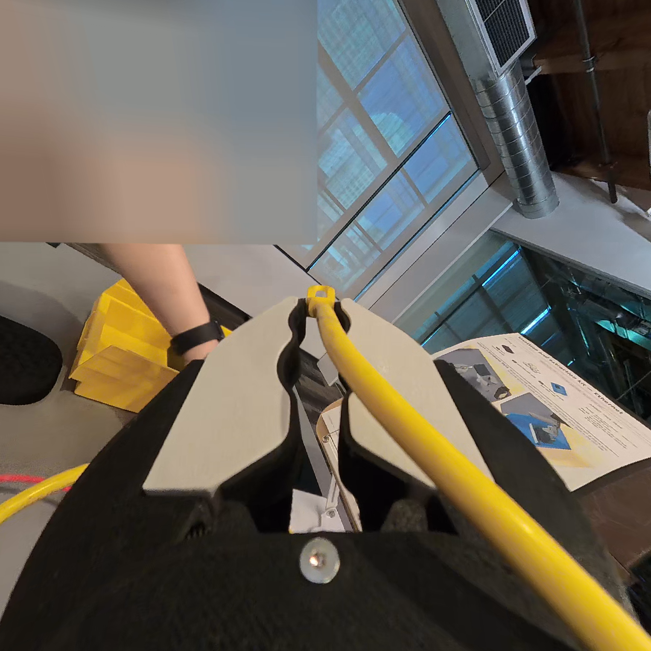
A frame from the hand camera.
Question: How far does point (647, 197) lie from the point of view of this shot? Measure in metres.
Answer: Estimated at 2.719m.

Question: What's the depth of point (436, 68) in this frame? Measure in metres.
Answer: I'd say 2.870m.

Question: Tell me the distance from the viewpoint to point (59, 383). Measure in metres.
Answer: Close to 0.455m.

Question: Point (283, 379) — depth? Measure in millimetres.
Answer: Approximately 94mm.

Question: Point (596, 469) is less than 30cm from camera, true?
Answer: no

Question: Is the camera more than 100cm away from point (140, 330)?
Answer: no

